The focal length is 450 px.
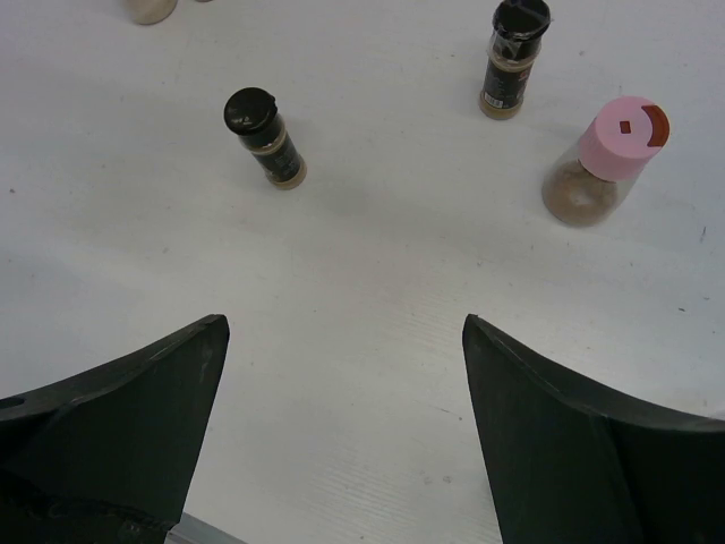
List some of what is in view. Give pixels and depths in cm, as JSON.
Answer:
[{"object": "dark jar", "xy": [515, 57], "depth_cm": 34.0}]

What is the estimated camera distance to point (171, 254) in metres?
0.43

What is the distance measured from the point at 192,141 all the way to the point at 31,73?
0.770ft

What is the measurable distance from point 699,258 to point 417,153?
0.26 m

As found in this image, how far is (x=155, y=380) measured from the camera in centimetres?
10.1

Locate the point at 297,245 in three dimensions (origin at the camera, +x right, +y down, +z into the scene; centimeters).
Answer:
(-6.1, -3.1, 41.5)

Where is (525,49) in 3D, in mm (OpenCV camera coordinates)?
(123, -173, 332)

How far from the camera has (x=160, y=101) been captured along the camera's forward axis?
1.561 feet

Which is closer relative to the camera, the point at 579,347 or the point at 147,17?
the point at 579,347

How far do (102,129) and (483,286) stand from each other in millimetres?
432

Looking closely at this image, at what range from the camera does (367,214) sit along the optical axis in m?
0.41

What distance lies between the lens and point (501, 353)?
0.11 m

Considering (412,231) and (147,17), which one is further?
(147,17)

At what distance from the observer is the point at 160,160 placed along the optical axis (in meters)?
0.46

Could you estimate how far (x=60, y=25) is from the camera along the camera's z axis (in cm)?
52.1

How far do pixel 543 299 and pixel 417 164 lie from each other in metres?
0.17

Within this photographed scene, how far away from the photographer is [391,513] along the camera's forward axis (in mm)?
350

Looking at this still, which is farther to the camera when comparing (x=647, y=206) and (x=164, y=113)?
(x=164, y=113)
